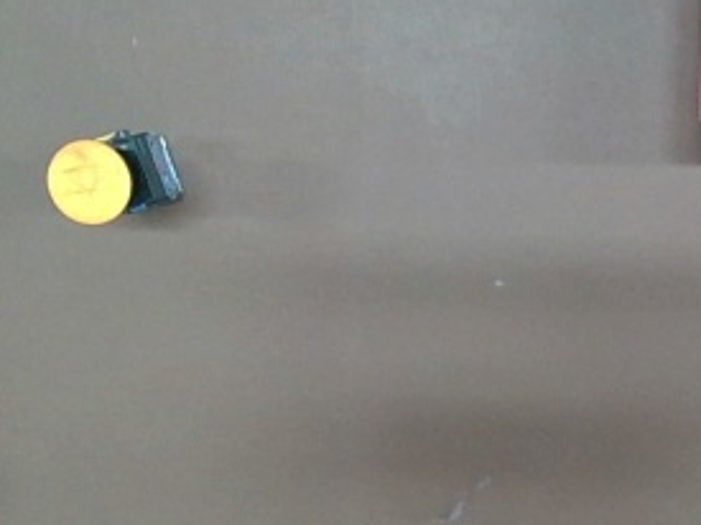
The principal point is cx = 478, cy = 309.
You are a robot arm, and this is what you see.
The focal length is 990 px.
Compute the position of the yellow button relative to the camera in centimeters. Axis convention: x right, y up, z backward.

(-17.9, 6.1, -45.4)

